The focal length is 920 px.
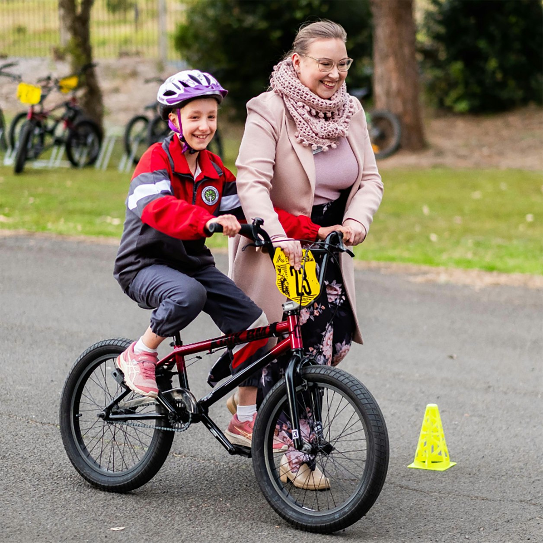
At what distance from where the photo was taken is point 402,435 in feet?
16.9

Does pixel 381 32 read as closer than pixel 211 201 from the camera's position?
No

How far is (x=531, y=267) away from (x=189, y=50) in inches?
660

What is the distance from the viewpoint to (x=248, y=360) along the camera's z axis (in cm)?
411

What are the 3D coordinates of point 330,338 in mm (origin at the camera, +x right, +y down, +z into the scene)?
(279, 317, 4340)

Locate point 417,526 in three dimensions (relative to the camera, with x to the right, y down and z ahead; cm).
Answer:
(62, 108, 390)

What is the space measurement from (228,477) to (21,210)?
830 cm

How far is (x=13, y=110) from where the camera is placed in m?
21.9

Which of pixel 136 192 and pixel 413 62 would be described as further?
pixel 413 62

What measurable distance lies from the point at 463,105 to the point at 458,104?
7.2 inches

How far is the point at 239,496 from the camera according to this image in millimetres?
4152

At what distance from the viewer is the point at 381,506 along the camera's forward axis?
4.12 m

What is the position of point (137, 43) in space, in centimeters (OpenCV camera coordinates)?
(-413, -701, 2827)

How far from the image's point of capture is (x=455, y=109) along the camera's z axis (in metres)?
23.9

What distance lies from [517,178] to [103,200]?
25.7 ft

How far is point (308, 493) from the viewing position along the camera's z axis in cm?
403

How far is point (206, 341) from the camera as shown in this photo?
4000mm

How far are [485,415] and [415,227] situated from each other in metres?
6.59

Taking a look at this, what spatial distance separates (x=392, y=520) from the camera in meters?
3.96

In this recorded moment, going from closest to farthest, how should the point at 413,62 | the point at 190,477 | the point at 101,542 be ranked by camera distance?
the point at 101,542 < the point at 190,477 < the point at 413,62

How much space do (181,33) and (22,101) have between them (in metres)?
10.7

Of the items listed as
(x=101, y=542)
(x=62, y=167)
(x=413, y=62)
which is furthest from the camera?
(x=413, y=62)

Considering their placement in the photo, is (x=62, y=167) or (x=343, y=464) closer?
(x=343, y=464)
